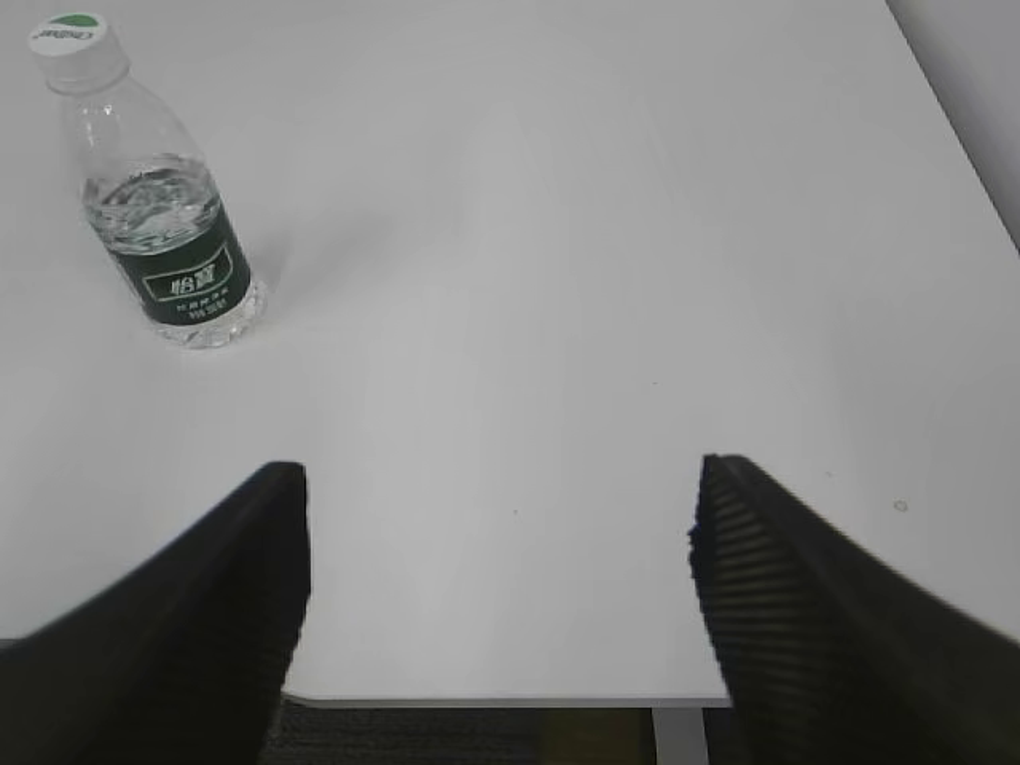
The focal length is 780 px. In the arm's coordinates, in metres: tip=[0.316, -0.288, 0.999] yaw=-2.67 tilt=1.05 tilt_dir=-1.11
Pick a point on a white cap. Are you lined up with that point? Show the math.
White cap: pixel (80, 56)
Going straight down, the gripper lands at: (494, 763)
Gap right in the image ≈ -0.161 m
Gap up in the image ≈ 0.227 m
Image right, in the arm's axes = (cos(yaw), sin(yaw)) = (cos(-2.67), sin(-2.67)) = (-0.891, -0.454)
Image up, in the arm's axes = (-sin(yaw), cos(yaw)) = (0.454, -0.891)
Move = gap right * image right + gap up * image up = -0.161 * (-0.891, -0.454) + 0.227 * (0.454, -0.891) = (0.247, -0.129) m
Target = tip + move = (0.316, -0.288) + (0.247, -0.129) = (0.563, -0.417) m
Distance to move = sqrt(0.247^2 + (-0.129)^2) = 0.279 m
Lined up (within 0.02 m)? 0.279 >= 0.02, so no
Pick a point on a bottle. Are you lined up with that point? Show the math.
Bottle: pixel (150, 198)
Going straight down, the gripper lands at: (494, 763)
Gap right in the image ≈ -0.154 m
Gap up in the image ≈ 0.219 m
Image right, in the arm's axes = (cos(yaw), sin(yaw)) = (cos(-2.67), sin(-2.67)) = (-0.891, -0.454)
Image up, in the arm's axes = (-sin(yaw), cos(yaw)) = (0.454, -0.891)
Move = gap right * image right + gap up * image up = -0.154 * (-0.891, -0.454) + 0.219 * (0.454, -0.891) = (0.237, -0.125) m
Target = tip + move = (0.316, -0.288) + (0.237, -0.125) = (0.553, -0.413) m
Distance to move = sqrt(0.237^2 + (-0.125)^2) = 0.268 m
Lined up (within 0.02 m)? 0.268 >= 0.02, so no
